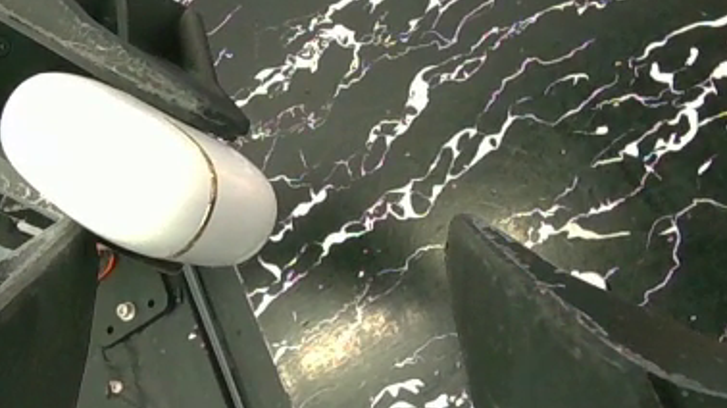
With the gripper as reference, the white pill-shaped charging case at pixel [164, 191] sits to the left.
